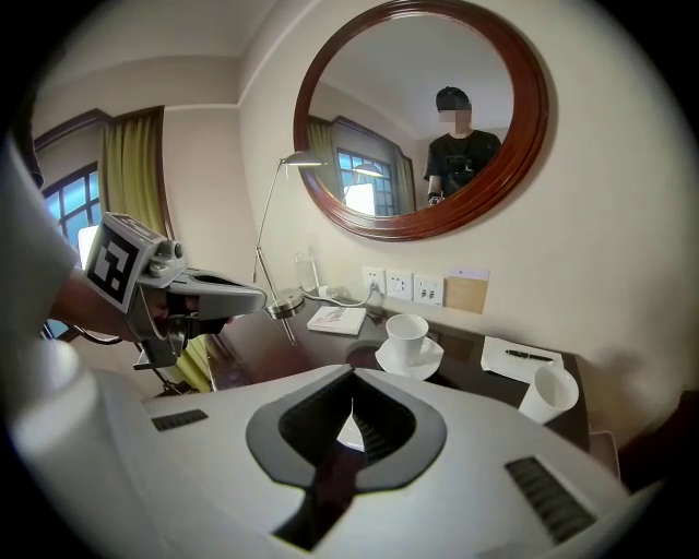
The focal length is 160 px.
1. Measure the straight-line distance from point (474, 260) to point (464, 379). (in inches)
The distance separating point (474, 260) and point (464, 379) is roughly 10.5 in.
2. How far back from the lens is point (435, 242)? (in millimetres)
The depth of point (435, 242) is 388 mm.
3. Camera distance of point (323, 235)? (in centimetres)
The estimated depth of point (323, 235) from the camera is 66.5 cm.
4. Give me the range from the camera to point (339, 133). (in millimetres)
Looking through the camera, point (339, 133) is about 421 mm away.
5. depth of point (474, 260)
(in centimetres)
Point (474, 260) has a depth from the camera of 33.5 cm.
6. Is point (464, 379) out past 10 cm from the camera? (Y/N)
Y
